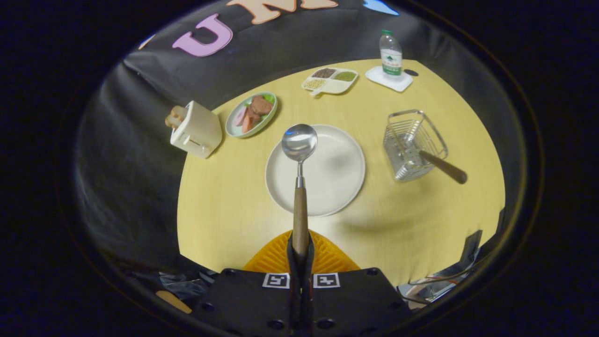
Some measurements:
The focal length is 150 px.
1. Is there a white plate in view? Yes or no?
yes
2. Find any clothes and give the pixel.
I'd need a view that shows the clothes, and this one doesn't.
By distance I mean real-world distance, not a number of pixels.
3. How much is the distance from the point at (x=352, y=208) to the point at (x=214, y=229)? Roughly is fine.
38 centimetres
